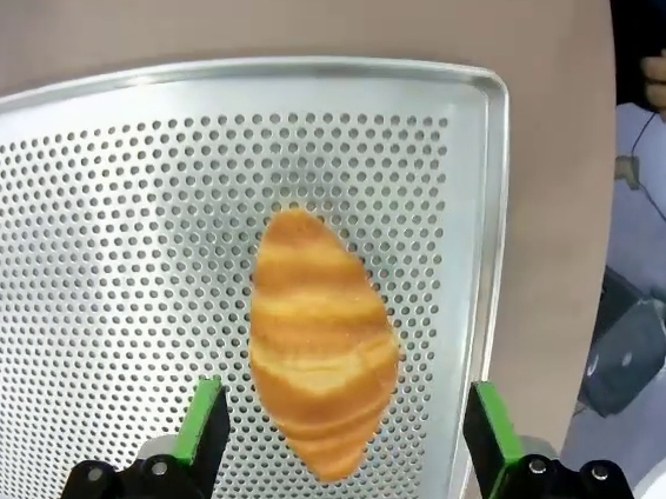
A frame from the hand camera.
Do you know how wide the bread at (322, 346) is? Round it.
about 0.07 metres
